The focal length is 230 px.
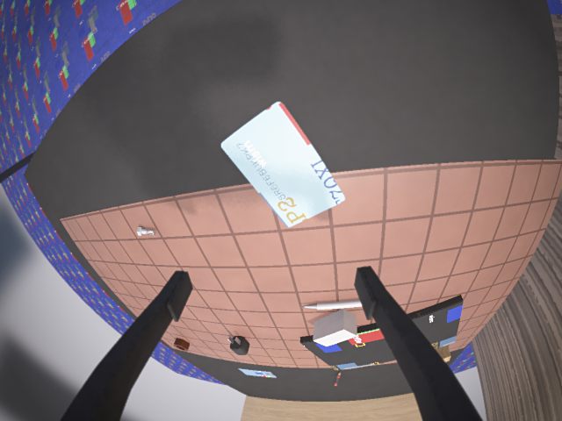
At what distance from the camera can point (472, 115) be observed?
112mm

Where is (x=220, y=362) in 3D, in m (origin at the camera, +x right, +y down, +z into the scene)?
(-0.147, 0.373, 0.461)

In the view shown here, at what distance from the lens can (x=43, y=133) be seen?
3.307ft

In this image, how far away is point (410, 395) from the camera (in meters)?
0.555

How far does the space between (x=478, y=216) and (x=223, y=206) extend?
0.230m

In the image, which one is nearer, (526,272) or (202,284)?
(202,284)

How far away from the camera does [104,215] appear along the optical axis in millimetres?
223

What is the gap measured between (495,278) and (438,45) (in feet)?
0.915

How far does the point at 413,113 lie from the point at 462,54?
0.060 m

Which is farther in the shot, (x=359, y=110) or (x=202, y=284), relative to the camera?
(x=202, y=284)

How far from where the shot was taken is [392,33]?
97 millimetres

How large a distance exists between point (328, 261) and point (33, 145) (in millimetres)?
2435

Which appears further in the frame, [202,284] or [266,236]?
[202,284]

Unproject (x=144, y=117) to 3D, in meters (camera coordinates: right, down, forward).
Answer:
(-0.109, -0.074, 0.150)

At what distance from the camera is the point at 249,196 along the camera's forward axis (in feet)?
0.583

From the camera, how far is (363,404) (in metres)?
0.596

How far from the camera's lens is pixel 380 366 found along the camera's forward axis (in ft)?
1.194
